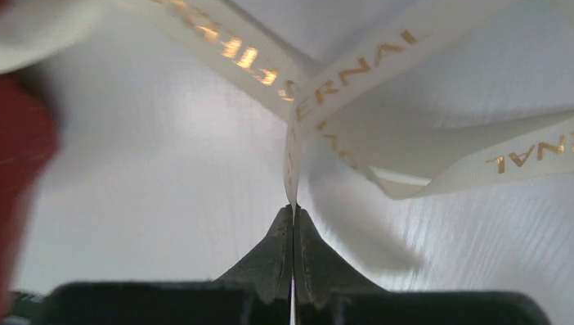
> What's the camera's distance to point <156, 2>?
Looks like 5.0 in.
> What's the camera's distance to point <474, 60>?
Looks like 4.5 in.
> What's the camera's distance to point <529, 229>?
Looks like 5.7 in.
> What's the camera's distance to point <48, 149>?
Looks like 6.6 in.
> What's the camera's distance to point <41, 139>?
Looks like 6.4 in.
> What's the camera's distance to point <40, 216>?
Looks like 8.9 in.
